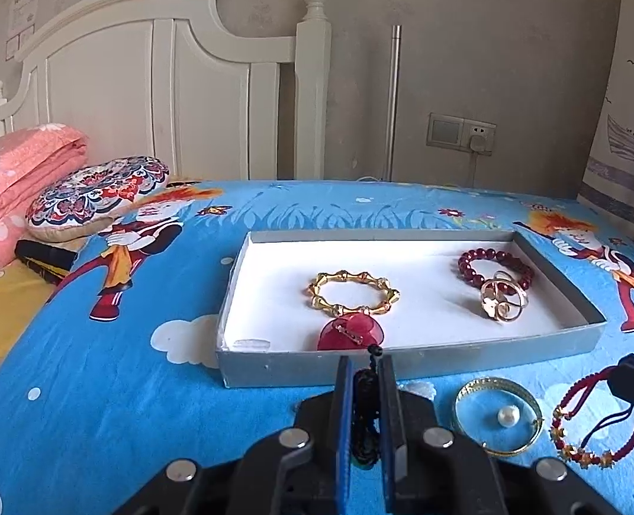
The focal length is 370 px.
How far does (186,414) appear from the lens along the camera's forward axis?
201 mm

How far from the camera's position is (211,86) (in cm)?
87.9

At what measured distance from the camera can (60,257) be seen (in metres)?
0.59

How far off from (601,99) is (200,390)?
3.532ft

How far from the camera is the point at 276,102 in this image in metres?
0.87

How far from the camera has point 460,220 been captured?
0.47 meters

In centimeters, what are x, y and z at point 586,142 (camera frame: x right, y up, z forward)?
(70.9, 32.6, 75.2)

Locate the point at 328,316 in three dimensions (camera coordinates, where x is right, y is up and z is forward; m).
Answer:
(0.008, -0.046, 0.283)

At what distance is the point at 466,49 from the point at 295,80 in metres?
0.43

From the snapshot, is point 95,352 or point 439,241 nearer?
point 95,352

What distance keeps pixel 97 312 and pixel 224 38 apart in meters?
0.81

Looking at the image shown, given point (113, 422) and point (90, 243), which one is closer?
point (113, 422)

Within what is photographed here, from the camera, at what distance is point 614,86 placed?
0.51m

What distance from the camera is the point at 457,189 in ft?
1.94

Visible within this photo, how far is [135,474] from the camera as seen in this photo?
0.16 meters

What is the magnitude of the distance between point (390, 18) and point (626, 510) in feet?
3.21

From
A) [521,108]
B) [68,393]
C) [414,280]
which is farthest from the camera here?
[521,108]

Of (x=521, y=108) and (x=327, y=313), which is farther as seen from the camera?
(x=521, y=108)

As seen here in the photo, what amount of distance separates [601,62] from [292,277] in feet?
3.23

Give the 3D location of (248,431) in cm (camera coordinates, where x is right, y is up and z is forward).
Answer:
(-4.2, -9.9, 19.2)

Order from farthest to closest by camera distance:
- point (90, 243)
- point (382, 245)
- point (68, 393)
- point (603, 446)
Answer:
1. point (90, 243)
2. point (382, 245)
3. point (68, 393)
4. point (603, 446)

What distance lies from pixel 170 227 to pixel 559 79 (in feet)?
3.08

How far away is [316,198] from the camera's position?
20.53 inches
